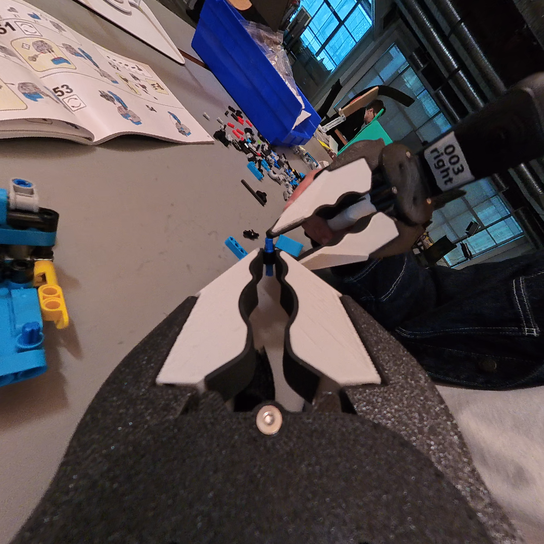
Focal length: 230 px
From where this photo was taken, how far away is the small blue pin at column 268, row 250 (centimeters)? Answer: About 13.9 cm.
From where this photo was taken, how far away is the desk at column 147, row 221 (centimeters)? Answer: About 18.2 cm.
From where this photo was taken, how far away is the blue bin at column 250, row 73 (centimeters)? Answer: About 46.9 cm.
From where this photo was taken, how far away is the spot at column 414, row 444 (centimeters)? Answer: About 5.1 cm.
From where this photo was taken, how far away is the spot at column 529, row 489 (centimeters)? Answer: About 18.5 cm.
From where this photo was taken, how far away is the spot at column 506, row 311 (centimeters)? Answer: About 28.0 cm.
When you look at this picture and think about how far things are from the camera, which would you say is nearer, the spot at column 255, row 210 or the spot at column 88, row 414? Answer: The spot at column 88, row 414.
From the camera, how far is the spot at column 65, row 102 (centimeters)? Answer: About 17.8 cm.
